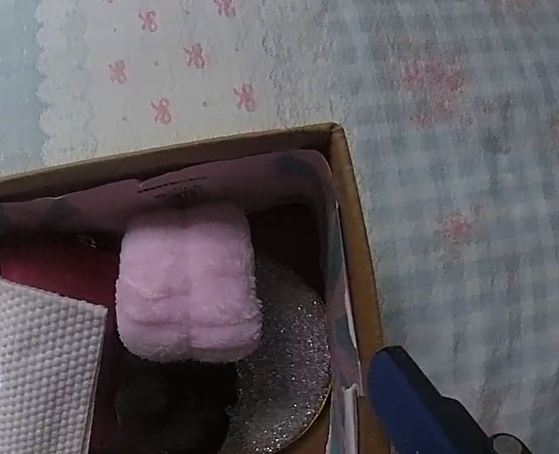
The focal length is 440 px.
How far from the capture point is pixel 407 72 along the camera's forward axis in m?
0.23

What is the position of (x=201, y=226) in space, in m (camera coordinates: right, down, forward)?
(-0.028, 0.000, 0.157)

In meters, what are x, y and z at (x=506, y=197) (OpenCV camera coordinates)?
(0.129, -0.016, 0.225)

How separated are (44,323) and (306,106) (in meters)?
0.17

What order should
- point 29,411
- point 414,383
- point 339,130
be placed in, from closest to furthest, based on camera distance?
1. point 414,383
2. point 339,130
3. point 29,411

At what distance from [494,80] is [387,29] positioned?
7.1 cm

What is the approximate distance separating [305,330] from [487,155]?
13.9cm

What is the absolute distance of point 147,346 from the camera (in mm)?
145

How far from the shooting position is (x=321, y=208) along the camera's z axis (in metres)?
0.18

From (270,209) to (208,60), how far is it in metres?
0.09

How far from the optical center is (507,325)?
0.22 metres

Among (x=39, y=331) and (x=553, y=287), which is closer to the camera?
(x=39, y=331)

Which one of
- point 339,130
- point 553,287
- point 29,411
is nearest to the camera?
point 339,130

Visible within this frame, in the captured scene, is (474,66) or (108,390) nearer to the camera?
(108,390)

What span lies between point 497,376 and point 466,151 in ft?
0.41

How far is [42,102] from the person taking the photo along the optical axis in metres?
0.24

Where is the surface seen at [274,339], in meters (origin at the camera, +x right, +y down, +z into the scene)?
(-0.001, 0.053, 0.202)

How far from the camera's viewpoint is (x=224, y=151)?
0.445 feet

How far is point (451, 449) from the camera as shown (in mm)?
78

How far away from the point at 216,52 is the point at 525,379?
25.6 cm

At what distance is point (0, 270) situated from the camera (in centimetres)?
18.8

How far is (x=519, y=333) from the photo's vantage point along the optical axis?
0.710 feet

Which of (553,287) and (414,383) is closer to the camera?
(414,383)
